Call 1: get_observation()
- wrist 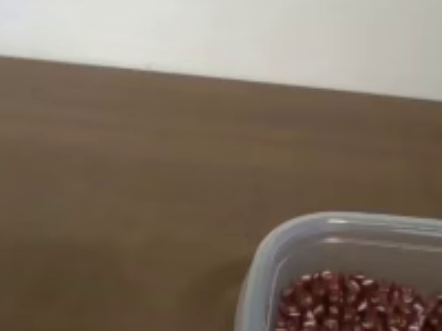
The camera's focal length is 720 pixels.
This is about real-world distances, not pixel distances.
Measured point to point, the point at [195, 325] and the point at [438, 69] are 13.8in apart.
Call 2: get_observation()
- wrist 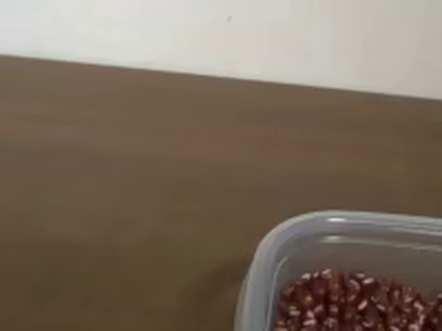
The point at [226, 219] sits 17.4in from the camera.
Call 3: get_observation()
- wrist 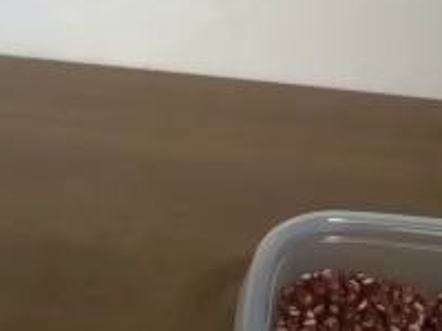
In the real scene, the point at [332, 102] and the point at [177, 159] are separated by 6.3in, point to point.
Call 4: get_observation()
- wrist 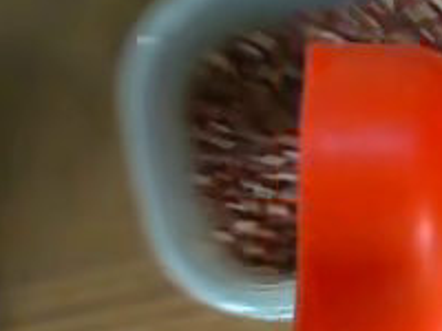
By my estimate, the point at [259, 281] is 9.8in from the camera.
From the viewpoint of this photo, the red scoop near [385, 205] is 3.7in away.
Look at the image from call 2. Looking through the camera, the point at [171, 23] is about 24.3in away.
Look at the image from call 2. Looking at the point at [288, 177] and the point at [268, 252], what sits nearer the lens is the point at [268, 252].
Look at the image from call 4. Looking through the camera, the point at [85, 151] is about 13.6in away.
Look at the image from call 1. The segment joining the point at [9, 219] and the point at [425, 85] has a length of 14.1in.
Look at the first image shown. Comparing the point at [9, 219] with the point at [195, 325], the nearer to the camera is the point at [195, 325].
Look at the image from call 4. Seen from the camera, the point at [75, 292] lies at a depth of 13.4in.
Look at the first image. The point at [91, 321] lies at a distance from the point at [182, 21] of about 12.7in.
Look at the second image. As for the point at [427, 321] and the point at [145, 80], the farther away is the point at [145, 80].
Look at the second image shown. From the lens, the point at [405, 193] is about 18.6in away.
